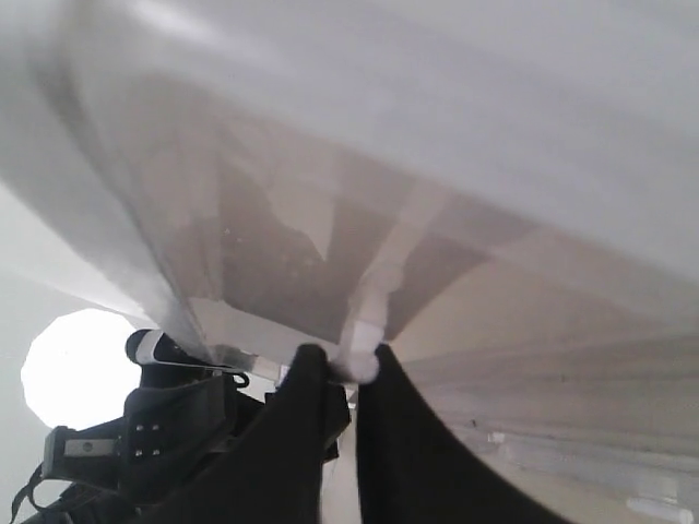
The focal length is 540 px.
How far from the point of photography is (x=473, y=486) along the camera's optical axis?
0.07m

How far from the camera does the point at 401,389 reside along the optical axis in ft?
0.31

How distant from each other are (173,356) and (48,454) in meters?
0.09

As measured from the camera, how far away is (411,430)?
82 mm

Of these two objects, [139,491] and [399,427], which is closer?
[399,427]

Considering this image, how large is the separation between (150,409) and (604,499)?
0.786 ft

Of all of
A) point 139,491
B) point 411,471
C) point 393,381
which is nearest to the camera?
point 411,471

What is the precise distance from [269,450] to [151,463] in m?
0.22

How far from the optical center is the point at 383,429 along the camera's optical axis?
8.3cm

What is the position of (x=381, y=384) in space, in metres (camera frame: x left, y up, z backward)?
(-0.006, -0.026, -0.096)

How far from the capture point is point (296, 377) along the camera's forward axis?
9.9 cm

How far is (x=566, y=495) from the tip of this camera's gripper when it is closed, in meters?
0.25

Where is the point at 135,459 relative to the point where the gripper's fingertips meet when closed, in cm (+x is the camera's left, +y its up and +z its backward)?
(10.4, -7.6, -14.7)

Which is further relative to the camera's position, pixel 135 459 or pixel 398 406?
pixel 135 459

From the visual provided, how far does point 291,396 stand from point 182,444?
20.5cm

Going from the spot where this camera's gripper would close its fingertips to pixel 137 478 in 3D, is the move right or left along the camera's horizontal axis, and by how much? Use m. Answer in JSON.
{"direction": "left", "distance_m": 0.102}

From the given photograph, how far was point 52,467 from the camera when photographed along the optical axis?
0.26m

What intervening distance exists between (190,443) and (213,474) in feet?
0.72

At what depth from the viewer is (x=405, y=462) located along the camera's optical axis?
7.3 centimetres

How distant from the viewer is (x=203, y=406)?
0.925 feet

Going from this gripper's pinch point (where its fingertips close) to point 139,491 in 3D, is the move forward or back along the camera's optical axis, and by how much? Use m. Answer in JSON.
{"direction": "forward", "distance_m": 0.143}

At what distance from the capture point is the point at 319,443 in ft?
0.31

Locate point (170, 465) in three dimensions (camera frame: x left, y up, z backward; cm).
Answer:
(8.6, -11.1, -26.4)

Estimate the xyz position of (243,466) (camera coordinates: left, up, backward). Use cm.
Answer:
(1.4, -3.0, -7.2)

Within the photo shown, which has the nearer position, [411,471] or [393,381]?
[411,471]

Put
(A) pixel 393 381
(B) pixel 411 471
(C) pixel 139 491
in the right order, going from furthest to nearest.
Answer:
1. (C) pixel 139 491
2. (A) pixel 393 381
3. (B) pixel 411 471
